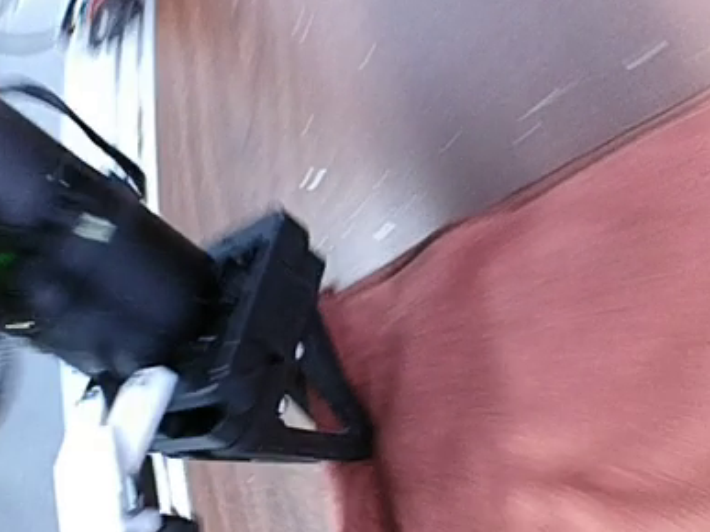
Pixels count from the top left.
The depth at the point at <177, 250> is 18.5cm.
The picture puts the towel @ <674, 340> at a depth of 19.6cm.
The camera is separated from the point at <679, 386> by 19.2cm.
